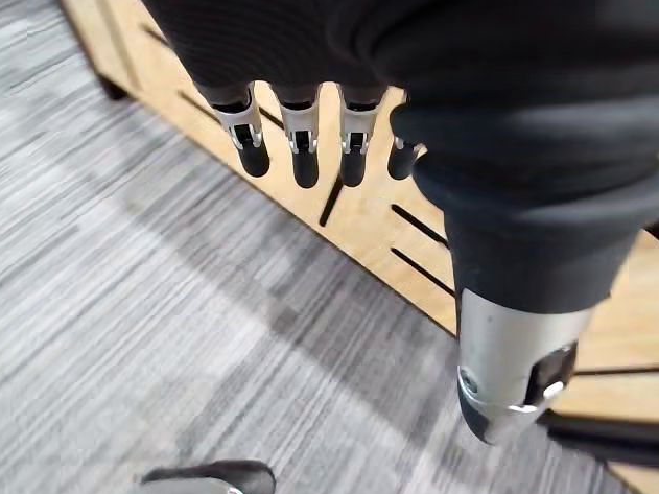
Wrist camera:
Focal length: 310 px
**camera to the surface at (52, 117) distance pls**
741 mm

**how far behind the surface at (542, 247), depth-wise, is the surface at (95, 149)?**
675 mm

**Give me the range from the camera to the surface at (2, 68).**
748 mm

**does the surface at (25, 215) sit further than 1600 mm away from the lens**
no

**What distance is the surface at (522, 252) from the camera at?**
68 mm

